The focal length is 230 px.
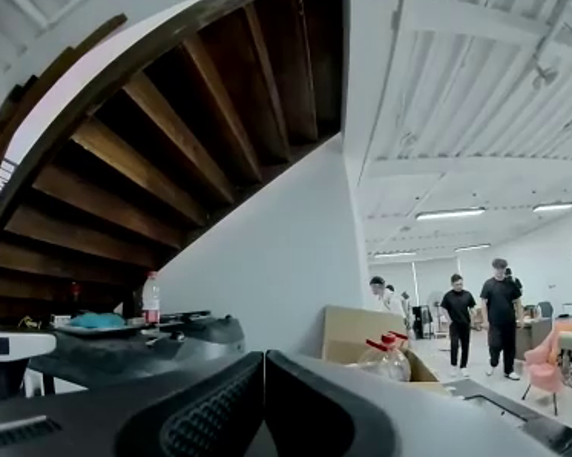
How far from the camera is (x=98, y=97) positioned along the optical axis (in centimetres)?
60.0

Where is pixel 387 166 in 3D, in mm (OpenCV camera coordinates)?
(1097, -674, 2384)

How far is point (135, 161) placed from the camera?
38.38 inches

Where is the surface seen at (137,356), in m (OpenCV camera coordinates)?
(-0.349, 0.303, 0.436)

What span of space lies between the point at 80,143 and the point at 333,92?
1.520m

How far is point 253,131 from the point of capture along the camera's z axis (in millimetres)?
1399

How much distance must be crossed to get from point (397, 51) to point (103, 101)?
136.4 cm

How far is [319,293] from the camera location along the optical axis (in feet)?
5.196

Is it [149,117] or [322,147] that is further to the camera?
[322,147]

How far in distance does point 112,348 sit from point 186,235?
1355 millimetres

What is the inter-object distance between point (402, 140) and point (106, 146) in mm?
2341

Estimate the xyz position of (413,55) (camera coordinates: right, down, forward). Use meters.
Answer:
(0.845, -1.126, 1.229)

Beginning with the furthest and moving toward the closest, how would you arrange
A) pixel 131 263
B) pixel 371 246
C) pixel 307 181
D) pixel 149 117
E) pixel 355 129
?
pixel 371 246, pixel 307 181, pixel 355 129, pixel 131 263, pixel 149 117

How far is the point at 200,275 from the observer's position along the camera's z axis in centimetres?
166.5

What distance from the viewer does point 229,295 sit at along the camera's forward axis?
161.6 cm

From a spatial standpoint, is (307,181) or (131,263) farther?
(307,181)

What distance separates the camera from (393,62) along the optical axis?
105.4 cm

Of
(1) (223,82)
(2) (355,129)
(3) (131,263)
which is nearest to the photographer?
(1) (223,82)

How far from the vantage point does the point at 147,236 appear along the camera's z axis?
1.346 meters

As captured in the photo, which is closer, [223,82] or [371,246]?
[223,82]

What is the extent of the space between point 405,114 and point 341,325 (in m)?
1.751

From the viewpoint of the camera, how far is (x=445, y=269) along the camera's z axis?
4520 millimetres

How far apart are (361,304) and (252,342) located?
820 millimetres
